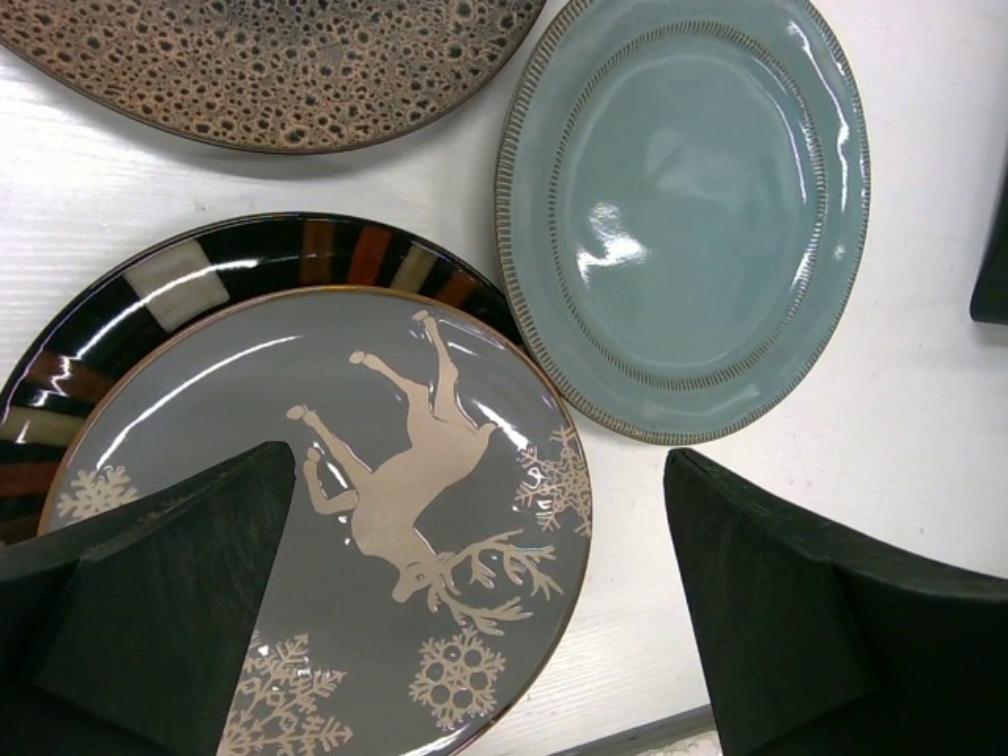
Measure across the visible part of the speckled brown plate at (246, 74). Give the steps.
True size ≈ 14.8 cm
Edges: (52, 76), (492, 76)
Size in pixels = 492 − 52 = 440 px
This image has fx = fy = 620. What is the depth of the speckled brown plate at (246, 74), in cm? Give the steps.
Depth = focal length × true size ÷ size in pixels = 620 × 14.8 ÷ 440 = 20.9 cm
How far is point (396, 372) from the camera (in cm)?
25.0
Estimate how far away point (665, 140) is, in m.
0.285
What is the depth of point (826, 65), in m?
0.301
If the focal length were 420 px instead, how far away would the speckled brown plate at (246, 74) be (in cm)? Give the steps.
Depth = focal length × true size ÷ size in pixels = 420 × 14.8 ÷ 440 = 14.1 cm
